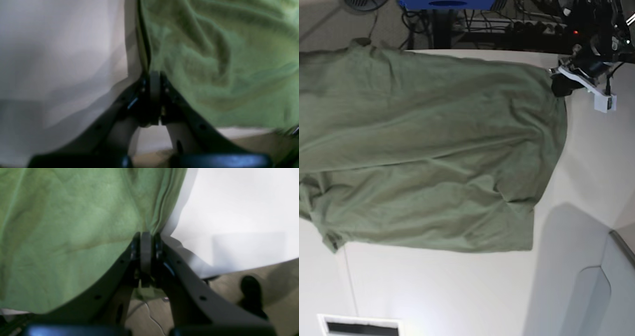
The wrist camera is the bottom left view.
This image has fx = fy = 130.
The actual distance between the spot at pixel (189, 241) and the table at (233, 214) is close to 3.8 cm.
The camera sees the table at (233, 214) at a depth of 9.4 cm.
Measured point to point, the spot at pixel (225, 236) and the spot at pixel (225, 264) are 2.4 cm apart.
From where the picture was taken, the spot at pixel (195, 197) is about 10.0 cm away.
The estimated depth of the spot at pixel (297, 214) from the camera is 8.1 cm.
In this image, the depth of the spot at pixel (225, 236) is roughly 10.1 cm.
The Euclidean distance from the spot at pixel (211, 212) to the spot at pixel (195, 197) measures 1.7 cm.
